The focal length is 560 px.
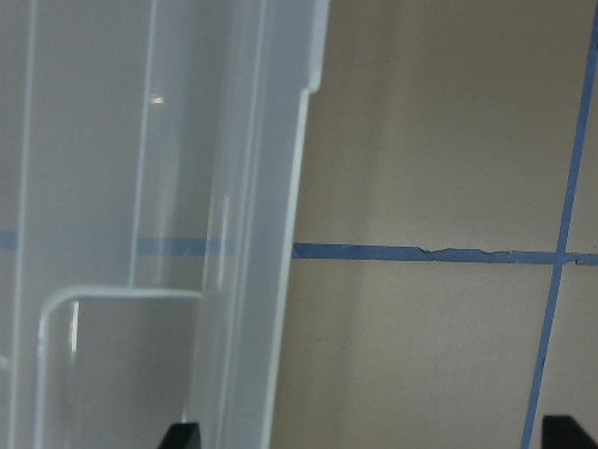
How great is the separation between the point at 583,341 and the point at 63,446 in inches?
15.76

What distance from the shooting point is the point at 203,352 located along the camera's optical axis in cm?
34.1

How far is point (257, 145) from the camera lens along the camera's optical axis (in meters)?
0.330

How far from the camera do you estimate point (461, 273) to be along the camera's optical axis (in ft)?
1.315

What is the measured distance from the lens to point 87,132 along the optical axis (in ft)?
0.971

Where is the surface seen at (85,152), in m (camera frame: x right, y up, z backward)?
(-0.111, 0.037, -0.297)

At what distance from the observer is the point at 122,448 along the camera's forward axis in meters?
0.333

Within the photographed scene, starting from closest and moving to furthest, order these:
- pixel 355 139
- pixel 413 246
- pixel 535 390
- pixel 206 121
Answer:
pixel 206 121 → pixel 355 139 → pixel 413 246 → pixel 535 390

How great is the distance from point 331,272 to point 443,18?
0.590 feet

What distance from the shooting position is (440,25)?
35.8 cm

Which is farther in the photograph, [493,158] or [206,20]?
[493,158]

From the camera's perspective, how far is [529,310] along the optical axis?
1.416 ft

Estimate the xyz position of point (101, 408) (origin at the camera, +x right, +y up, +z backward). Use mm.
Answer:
(-113, -106, -324)

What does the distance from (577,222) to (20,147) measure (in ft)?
1.284

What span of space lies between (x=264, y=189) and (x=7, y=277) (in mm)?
144

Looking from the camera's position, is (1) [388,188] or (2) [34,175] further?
(1) [388,188]

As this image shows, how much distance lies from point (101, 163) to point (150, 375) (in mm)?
126

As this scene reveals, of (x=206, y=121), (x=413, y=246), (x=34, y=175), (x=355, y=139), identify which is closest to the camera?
(x=34, y=175)

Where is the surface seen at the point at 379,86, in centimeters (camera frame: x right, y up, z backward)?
(5.1, 8.7, -35.1)

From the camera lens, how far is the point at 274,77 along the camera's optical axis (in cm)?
32.6

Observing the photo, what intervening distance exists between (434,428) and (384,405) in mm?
53

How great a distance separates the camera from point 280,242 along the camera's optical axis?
1.134 ft

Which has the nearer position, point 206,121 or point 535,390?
point 206,121
